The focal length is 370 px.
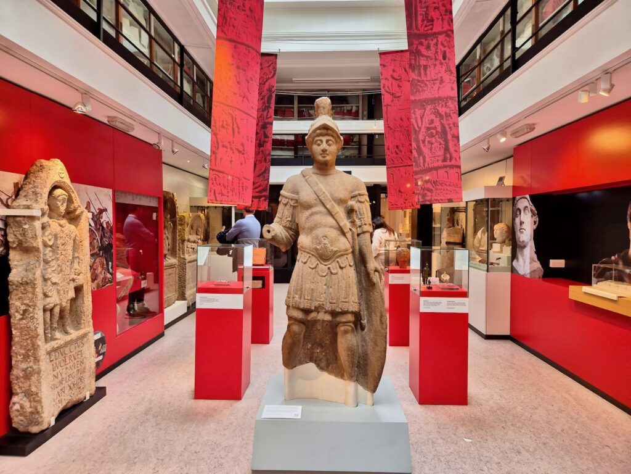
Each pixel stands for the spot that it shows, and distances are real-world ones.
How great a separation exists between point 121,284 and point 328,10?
7329mm

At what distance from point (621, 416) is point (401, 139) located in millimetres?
4192

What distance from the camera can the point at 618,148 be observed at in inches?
152

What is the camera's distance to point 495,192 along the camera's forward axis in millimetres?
6133

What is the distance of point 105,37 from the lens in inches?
162

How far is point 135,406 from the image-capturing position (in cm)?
367

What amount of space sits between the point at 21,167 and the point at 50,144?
19.0 inches

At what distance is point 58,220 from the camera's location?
3357mm

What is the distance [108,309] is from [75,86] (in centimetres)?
258

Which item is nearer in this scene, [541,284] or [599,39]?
[599,39]

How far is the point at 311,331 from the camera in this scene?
2844 millimetres

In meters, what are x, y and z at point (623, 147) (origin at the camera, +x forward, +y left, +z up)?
(3.79, -3.17, 0.92)

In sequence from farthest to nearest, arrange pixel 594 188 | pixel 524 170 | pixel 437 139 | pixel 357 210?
1. pixel 524 170
2. pixel 594 188
3. pixel 437 139
4. pixel 357 210

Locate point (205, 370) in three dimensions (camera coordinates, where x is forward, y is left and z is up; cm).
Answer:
(383, 114, -139)

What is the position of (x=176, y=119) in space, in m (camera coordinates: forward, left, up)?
(5.64, 2.13, 1.80)

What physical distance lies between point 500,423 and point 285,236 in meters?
2.65

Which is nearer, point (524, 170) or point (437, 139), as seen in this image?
point (437, 139)

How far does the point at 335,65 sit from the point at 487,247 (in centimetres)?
634

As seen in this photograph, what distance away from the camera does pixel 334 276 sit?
2.63 m

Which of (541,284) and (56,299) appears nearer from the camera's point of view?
(56,299)

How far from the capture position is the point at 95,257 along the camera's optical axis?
433 centimetres

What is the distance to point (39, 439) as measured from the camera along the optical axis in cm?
298

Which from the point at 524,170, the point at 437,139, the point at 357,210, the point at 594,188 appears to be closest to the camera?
the point at 357,210
